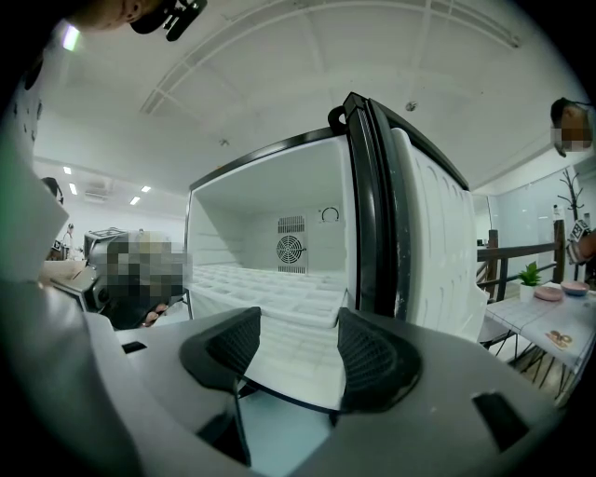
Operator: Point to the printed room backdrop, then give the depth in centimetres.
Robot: I can't answer that: there isn't a printed room backdrop in the photo.
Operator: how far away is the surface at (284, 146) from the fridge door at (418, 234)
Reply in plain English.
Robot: The actual distance between the fridge door at (418, 234) and the surface at (284, 146) is close to 20.6 cm.
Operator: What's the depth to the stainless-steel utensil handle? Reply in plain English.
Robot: I can't tell, because I don't see any stainless-steel utensil handle.
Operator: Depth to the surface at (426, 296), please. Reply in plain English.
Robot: In this image, the depth of the surface at (426, 296) is roughly 9.8 cm.
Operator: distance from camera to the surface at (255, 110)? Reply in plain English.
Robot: In this image, the depth of the surface at (255, 110) is roughly 163.6 cm.
